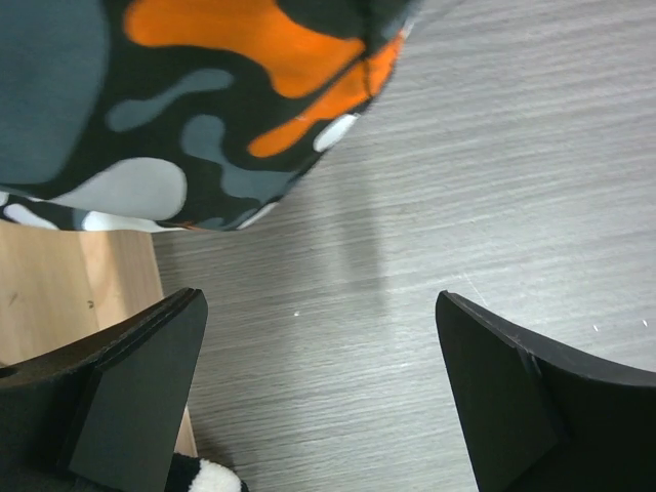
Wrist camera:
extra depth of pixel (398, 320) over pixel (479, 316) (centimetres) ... 15.6
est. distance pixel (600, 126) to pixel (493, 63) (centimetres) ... 8.3
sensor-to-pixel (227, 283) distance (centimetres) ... 26.4
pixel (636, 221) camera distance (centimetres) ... 26.8
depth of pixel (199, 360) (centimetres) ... 26.5
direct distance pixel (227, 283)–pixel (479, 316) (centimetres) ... 18.7
